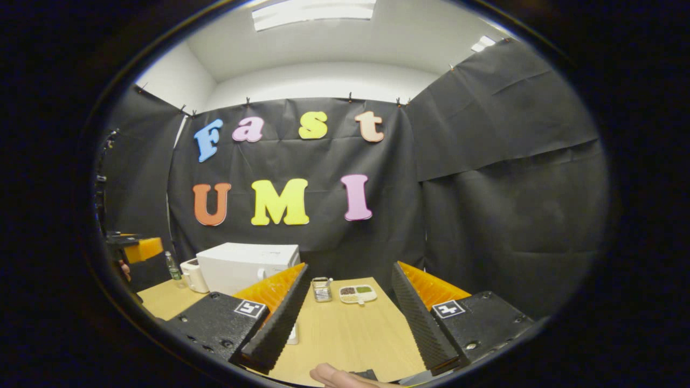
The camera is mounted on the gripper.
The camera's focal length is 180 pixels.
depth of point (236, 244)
85.0 cm.
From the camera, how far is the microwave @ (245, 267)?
54.3 cm.
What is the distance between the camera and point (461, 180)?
71.6 cm.
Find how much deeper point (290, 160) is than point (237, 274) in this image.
52.9 cm.
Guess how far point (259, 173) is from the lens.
101.2 cm.
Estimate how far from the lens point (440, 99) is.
76.1 cm.
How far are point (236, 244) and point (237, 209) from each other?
25.2 cm.
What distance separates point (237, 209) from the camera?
93.8 cm.
